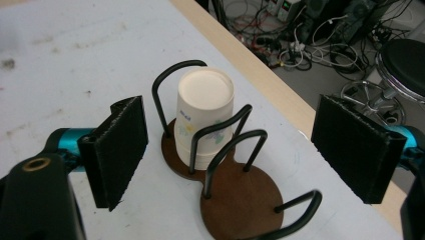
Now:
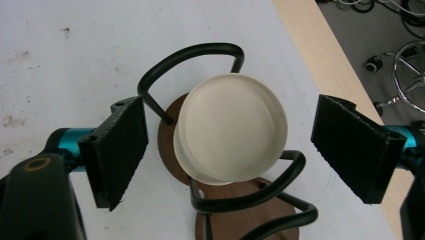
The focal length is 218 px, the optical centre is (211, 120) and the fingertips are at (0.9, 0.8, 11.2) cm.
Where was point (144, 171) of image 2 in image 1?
[154, 175]
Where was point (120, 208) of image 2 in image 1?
[137, 207]
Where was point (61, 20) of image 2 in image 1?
[84, 86]
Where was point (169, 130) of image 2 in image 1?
[170, 141]
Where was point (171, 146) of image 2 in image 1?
[173, 152]
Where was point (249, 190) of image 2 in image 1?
[238, 172]
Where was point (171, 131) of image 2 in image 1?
[171, 141]
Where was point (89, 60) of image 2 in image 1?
[105, 108]
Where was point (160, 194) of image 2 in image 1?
[169, 191]
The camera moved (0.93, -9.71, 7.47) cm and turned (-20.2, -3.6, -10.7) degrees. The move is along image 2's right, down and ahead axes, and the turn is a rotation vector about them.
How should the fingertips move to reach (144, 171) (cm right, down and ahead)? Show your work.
Match in image 1: (154, 175)
Lens distortion: small
With the camera's turn undone = (154, 175) rotated by (20.2, 3.6, 10.7) degrees = (168, 87)
Parallax in y = 87 - 171 = -84 px
Pixels from centre = 87 - 120 = -33 px
Depth = (focal length · move down - pixels from centre · move ahead) / parallax = (218 · (-9.71) - (-33) · 7.47) / (-84) = (-2116.78 - (-246.51)) / (-84) = -1870.27 / (-84) = 22.3 cm
Right of the camera = (x - centre x) · depth / focal length = (144 - 211) · 22.3 / 218 = -6.9 cm
Down from the camera = (y - centre y) · depth / focal length = (171 - 120) · 22.3 / 218 = 5.2 cm
From the fingertips = (right, down, depth) - fingertips = (-6.9, 5.2, 22.3) - (0.9, 0.8, 11.2) = (-7.8, 4.4, 11.1) cm
Between the fingers? no
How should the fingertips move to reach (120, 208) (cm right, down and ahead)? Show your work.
Match in image 1: (137, 207)
Lens distortion: small
With the camera's turn undone = (137, 207) rotated by (20.2, 3.6, 10.7) degrees = (149, 113)
Parallax in y = 113 - 208 = -95 px
Pixels from centre = 113 - 120 = -7 px
Depth = (focal length · move down - pixels from centre · move ahead) / parallax = (218 · (-9.71) - (-7) · 7.47) / (-95) = (-2116.78 - (-52.29)) / (-95) = -2064.49 / (-95) = 21.7 cm
Right of the camera = (x - centre x) · depth / focal length = (120 - 211) · 21.7 / 218 = -9.1 cm
Down from the camera = (y - centre y) · depth / focal length = (208 - 120) · 21.7 / 218 = 8.8 cm
From the fingertips = (right, down, depth) - fingertips = (-9.1, 8.8, 21.7) - (0.9, 0.8, 11.2) = (-10.0, 8.0, 10.5) cm
Between the fingers? no
